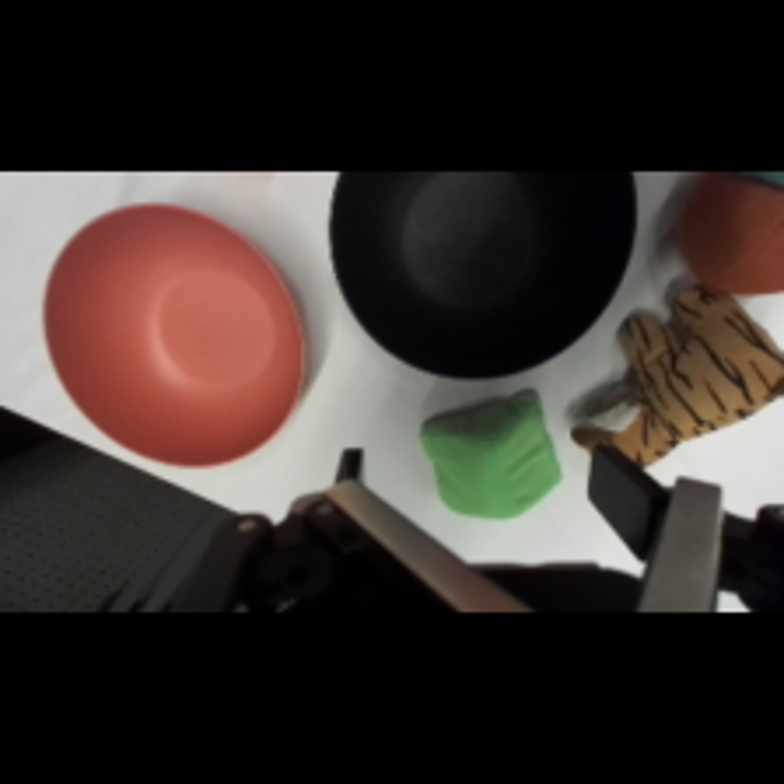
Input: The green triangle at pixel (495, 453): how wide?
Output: Looks like 9.4 centimeters.
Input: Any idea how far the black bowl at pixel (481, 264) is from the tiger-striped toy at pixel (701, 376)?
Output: roughly 15.9 centimeters
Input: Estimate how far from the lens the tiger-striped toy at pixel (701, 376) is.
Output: About 26.3 centimeters from the camera.
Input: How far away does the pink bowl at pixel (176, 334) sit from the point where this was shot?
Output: I'd say 33.5 centimeters.
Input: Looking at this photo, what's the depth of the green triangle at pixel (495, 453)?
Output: I'd estimate 30.3 centimeters.
